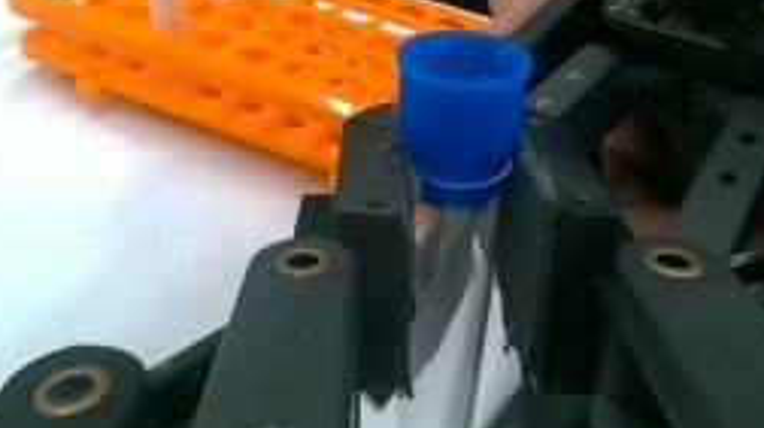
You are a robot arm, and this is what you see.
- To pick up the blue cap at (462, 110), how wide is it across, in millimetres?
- 17 millimetres
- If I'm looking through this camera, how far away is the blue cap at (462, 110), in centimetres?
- 8.9 centimetres
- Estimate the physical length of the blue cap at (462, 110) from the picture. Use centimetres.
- 2.8 centimetres
